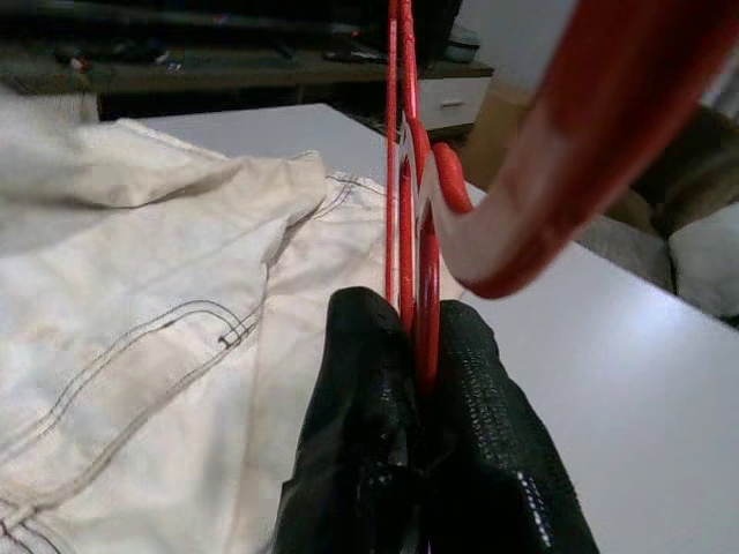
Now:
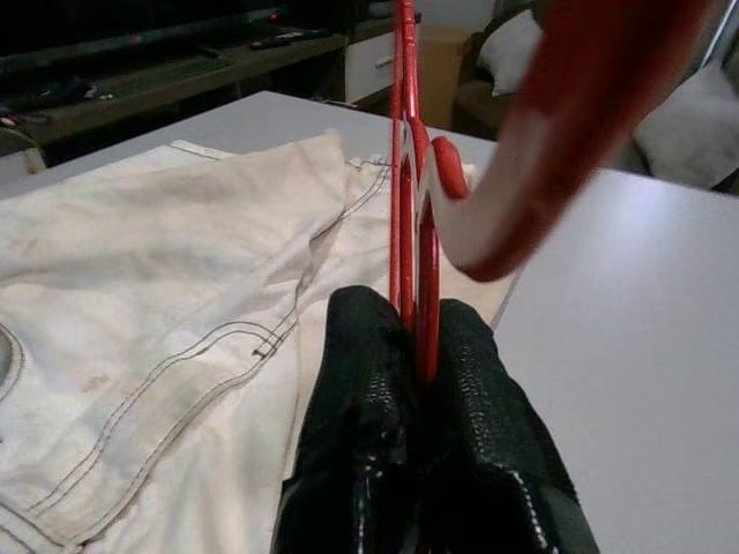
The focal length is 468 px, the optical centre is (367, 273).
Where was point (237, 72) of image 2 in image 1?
[304, 76]
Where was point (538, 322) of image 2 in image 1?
hidden
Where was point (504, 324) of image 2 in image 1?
hidden
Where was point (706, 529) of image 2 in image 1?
out of view
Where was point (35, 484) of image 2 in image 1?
out of view
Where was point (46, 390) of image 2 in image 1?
[20, 340]
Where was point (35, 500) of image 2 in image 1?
out of view
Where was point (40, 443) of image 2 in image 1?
out of view
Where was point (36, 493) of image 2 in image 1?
out of view
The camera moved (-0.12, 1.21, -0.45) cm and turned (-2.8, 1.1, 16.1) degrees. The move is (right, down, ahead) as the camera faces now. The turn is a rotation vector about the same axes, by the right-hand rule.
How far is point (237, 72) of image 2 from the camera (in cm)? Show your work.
In image 1: (304, 76)
Lens distortion: small
With the camera's turn undone = (304, 76) rotated by (2.8, -1.1, -16.1) degrees = (237, 75)
Parallax in y = 75 - 72 = 3 px, too small to triangulate
Depth: about 117.2 cm
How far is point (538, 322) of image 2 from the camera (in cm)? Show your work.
In image 1: hidden, so can't triangulate
Depth: about 32.9 cm
